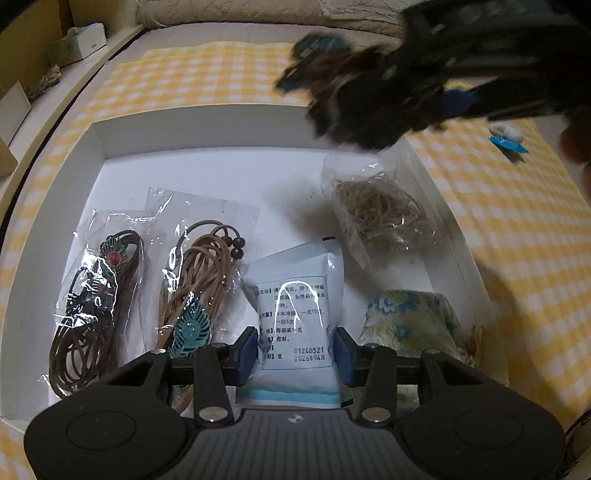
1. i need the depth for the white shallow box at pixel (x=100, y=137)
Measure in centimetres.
The depth is 19.6 centimetres.
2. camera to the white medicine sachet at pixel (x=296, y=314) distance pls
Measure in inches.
Estimated at 5.4 inches.
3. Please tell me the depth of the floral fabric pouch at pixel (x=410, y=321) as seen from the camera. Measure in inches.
It's roughly 5.7 inches from the lens.
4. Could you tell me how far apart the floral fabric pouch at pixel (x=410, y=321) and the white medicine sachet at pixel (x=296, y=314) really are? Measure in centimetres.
They're about 6.6 centimetres apart.
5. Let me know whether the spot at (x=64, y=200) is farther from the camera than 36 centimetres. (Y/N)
N
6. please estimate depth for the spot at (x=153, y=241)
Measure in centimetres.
Around 18.1 centimetres.
